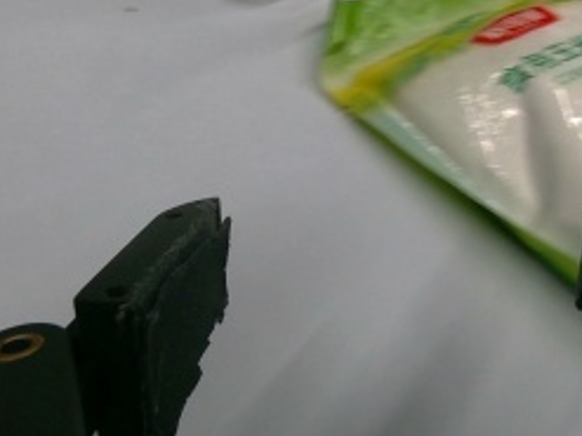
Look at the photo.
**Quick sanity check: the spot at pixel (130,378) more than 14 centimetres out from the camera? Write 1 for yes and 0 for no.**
0

